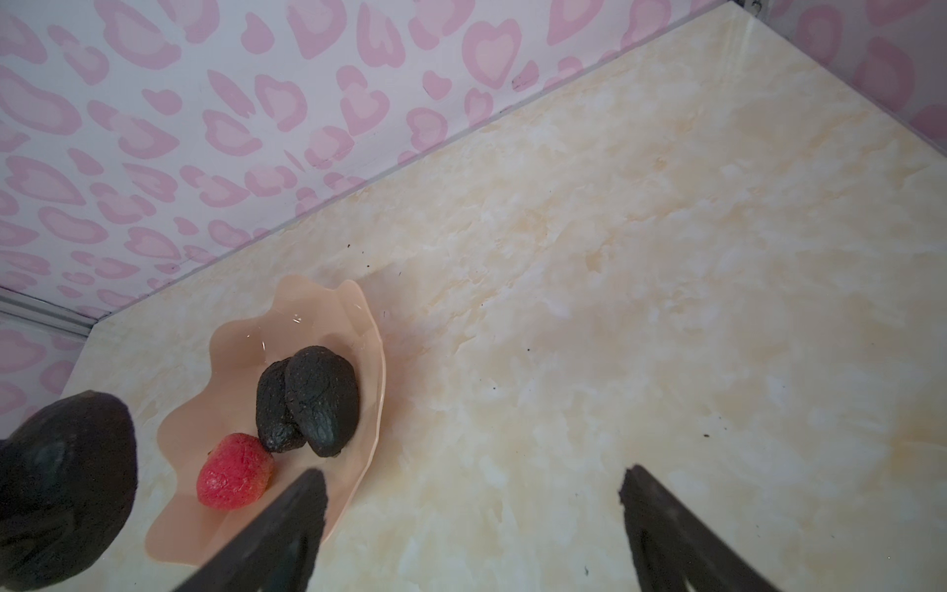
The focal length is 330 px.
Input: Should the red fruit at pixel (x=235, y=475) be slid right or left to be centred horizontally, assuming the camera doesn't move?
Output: right
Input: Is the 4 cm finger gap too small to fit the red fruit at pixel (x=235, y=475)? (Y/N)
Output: Y
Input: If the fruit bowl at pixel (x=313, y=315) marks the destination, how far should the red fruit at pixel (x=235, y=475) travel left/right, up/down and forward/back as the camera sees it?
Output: right: 3.0 cm; up: 12.0 cm; forward: 7.7 cm
